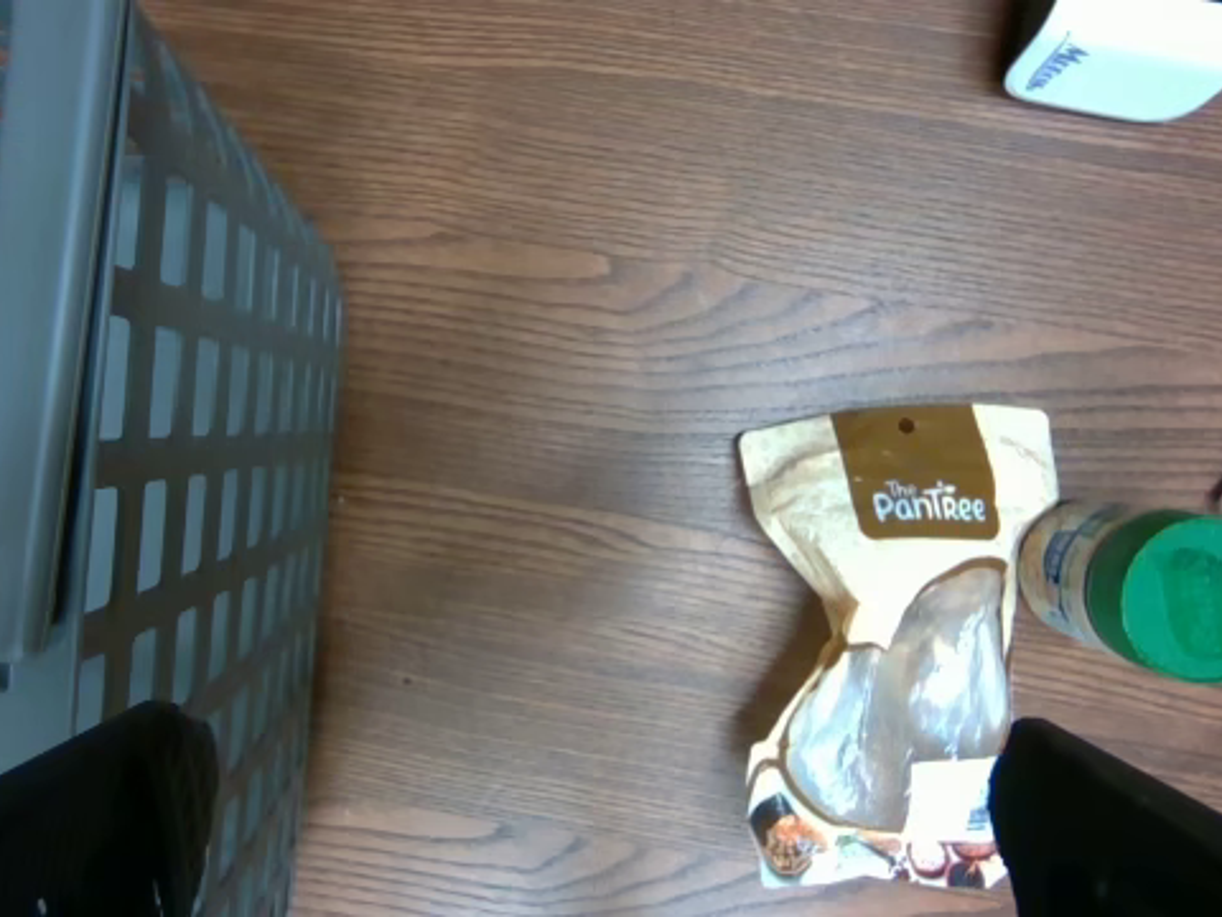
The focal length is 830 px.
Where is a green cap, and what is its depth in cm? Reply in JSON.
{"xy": [1185, 576], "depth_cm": 32.0}
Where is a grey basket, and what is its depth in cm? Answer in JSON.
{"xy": [64, 329], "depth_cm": 12.8}
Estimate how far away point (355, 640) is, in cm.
41.1
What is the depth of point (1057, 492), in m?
0.40
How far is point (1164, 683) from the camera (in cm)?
40.5
